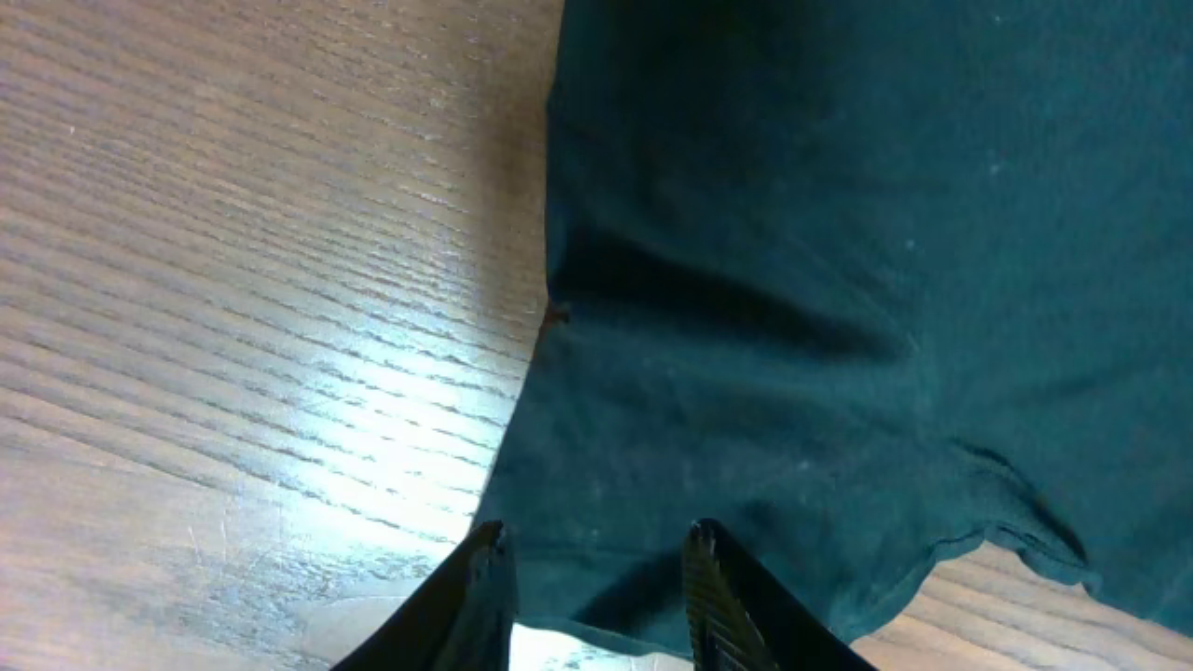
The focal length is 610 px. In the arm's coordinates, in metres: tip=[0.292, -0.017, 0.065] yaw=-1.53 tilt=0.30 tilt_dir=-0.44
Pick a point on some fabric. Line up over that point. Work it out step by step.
Fabric: pixel (863, 366)
Where the gripper would land: (559, 404)
Offset right in the picture ≈ 0.090 m
Offset up in the picture ≈ 0.009 m
Picture right, in the arm's axes = (cos(yaw), sin(yaw)) = (cos(-1.53), sin(-1.53)) = (0.041, -0.999)
Picture up, in the arm's axes = (-sin(yaw), cos(yaw)) = (0.999, 0.041)
Move = offset right × picture right + offset up × picture up = 0.090 × (0.041, -0.999) + 0.009 × (0.999, 0.041) = (0.013, -0.090) m
Target = tip + move = (0.292, -0.017) + (0.013, -0.090) = (0.305, -0.107) m
Distance to move = √(0.013² + (-0.090)²) = 0.091 m
Lined up already (within 0.02 m)? 0.091 ≥ 0.02, so no
